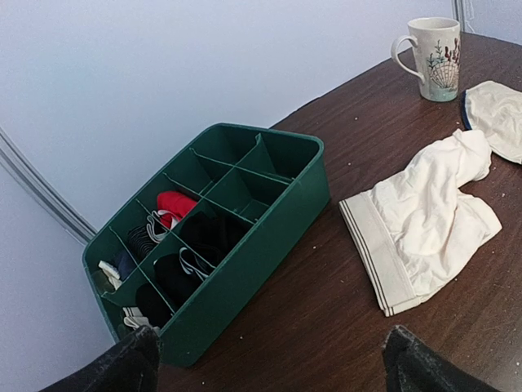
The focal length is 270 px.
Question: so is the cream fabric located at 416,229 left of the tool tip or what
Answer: nope

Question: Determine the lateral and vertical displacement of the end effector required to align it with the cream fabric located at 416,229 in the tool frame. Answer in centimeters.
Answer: 14.7 centimeters to the right and 4.0 centimeters down

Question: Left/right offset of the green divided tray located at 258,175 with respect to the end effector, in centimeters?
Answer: 1.7 centimeters to the left

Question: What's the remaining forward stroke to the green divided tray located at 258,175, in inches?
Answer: 10.1 inches

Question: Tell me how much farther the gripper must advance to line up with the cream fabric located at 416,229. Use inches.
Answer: 6.2 inches

